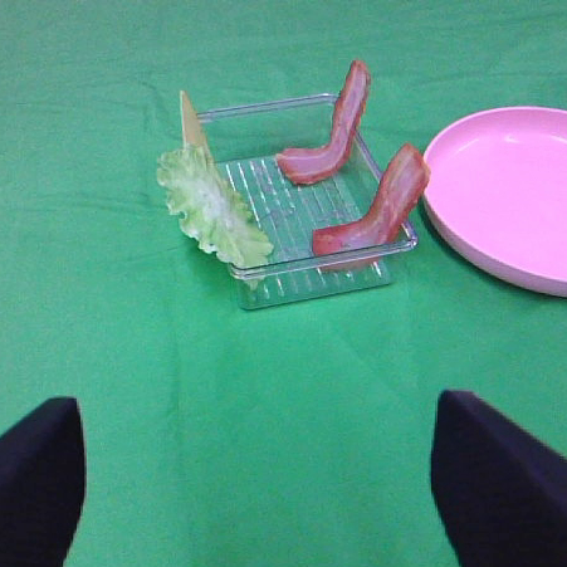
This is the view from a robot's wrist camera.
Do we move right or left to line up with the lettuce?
left
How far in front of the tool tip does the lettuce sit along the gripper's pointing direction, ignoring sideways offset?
approximately 31.6 cm
